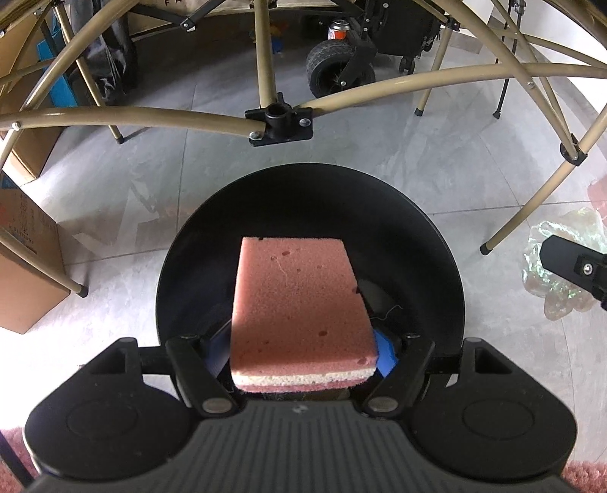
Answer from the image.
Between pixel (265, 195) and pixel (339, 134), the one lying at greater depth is pixel (339, 134).
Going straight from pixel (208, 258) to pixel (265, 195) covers 7.2 cm.
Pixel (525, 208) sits 36.6 cm from the camera.
